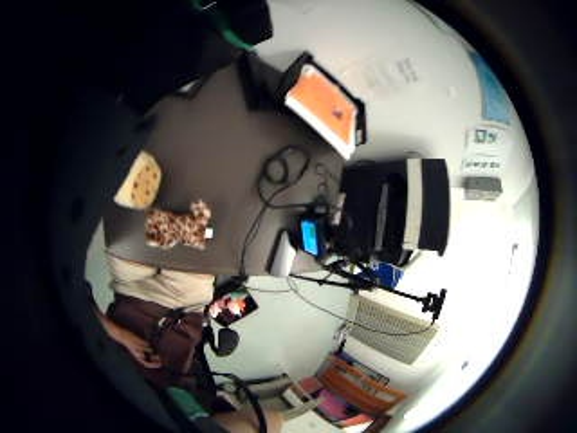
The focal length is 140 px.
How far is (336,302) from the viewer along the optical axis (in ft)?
6.01

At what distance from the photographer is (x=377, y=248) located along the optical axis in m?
0.71

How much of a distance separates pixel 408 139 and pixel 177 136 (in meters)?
1.03

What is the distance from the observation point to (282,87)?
33.7 cm

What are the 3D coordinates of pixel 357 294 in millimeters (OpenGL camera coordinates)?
(1154, -1535, -2005)

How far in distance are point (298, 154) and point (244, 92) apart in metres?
0.28

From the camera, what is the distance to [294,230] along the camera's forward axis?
45.7 cm

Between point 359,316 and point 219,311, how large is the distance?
94.38 inches

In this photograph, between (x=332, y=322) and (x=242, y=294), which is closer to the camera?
(x=242, y=294)

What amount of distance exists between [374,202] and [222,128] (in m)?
0.86

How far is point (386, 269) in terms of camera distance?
150.1 cm

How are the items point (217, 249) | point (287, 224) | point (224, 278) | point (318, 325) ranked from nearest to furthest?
point (217, 249) → point (287, 224) → point (224, 278) → point (318, 325)

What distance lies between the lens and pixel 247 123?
0.35 meters

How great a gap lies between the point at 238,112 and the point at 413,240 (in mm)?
905

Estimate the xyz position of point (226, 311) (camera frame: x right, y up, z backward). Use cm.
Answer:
(-56.6, -87.5, -90.0)

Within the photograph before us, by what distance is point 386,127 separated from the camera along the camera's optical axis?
0.56 metres

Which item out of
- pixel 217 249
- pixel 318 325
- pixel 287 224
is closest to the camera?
pixel 217 249

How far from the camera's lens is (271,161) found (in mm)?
382

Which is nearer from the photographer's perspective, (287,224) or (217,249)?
(217,249)

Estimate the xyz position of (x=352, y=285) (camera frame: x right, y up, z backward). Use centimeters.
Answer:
(31.2, -40.5, -61.4)

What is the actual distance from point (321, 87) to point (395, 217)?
840 millimetres

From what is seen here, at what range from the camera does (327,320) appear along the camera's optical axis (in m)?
1.75

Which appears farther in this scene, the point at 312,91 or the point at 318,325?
the point at 318,325
